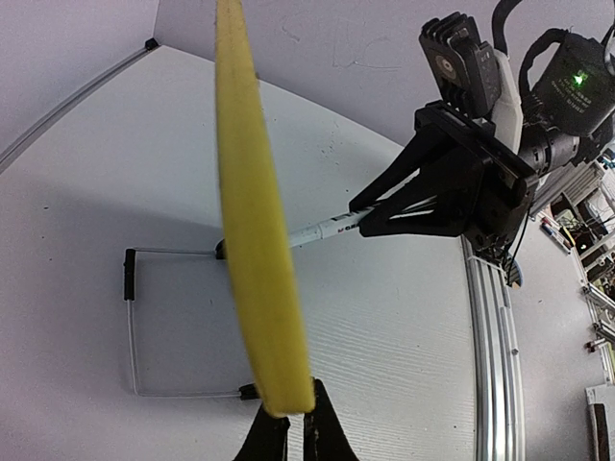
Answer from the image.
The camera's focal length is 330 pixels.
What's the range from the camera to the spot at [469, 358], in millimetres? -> Around 398mm
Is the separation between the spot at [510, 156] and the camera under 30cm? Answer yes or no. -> Yes
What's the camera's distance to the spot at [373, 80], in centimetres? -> Around 60.5cm
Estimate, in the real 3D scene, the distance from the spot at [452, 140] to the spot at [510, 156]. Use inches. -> Around 1.6in
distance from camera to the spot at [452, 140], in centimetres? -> Around 19.3cm
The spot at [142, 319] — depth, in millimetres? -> Around 286mm
